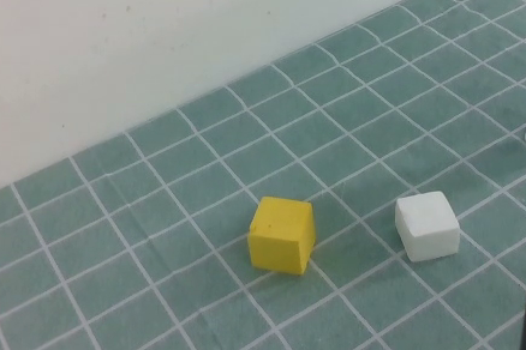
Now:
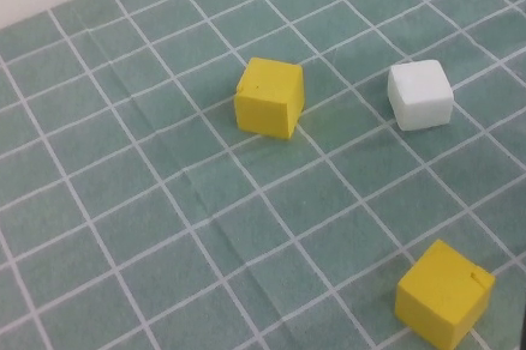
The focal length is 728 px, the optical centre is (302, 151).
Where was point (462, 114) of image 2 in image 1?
[470, 243]
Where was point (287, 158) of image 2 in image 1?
[301, 294]
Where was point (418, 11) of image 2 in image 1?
[420, 142]
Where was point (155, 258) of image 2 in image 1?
out of view
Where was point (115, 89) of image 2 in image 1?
[133, 231]
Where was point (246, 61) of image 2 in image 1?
[258, 199]
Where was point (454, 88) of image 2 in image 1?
[460, 217]
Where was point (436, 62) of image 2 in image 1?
[440, 194]
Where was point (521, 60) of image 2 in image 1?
[523, 187]
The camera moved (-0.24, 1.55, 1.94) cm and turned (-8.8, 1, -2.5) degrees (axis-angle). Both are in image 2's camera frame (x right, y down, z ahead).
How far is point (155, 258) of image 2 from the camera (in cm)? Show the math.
In image 1: out of view, so can't triangulate
Depth ≈ 43.0 cm
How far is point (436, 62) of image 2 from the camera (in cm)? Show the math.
In image 1: (440, 194)
Lens distortion: small
With the camera's turn undone = (440, 194) rotated by (8.8, -1, 2.5) degrees = (428, 88)
Disparity in y = 88 - 62 = 26 px
Pixels from centre = 88 - 151 = -63 px
Depth = (focal length · move down - pixels from centre · move ahead) / disparity = (728 · 1.55 - (-63) · 1.94) / 26 = (1128.4 - (-122.22)) / 26 = 1250.62 / 26 = 48.1 cm
